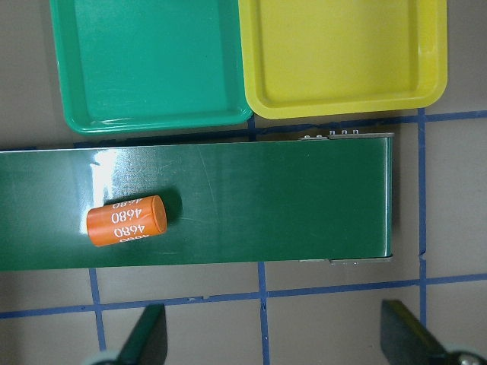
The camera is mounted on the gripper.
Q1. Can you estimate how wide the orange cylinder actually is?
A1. ~1.8 inches

